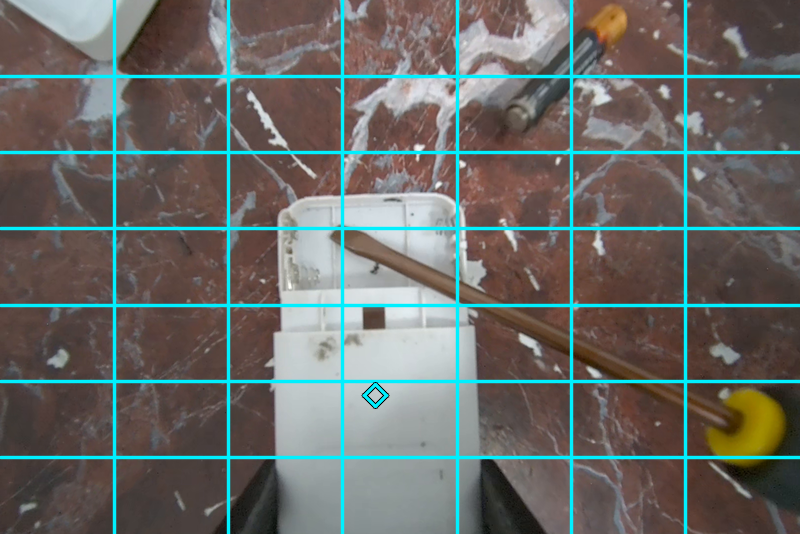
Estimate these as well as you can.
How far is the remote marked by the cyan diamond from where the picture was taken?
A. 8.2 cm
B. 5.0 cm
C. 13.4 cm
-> A.
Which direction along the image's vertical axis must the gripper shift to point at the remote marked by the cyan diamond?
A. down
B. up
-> B.
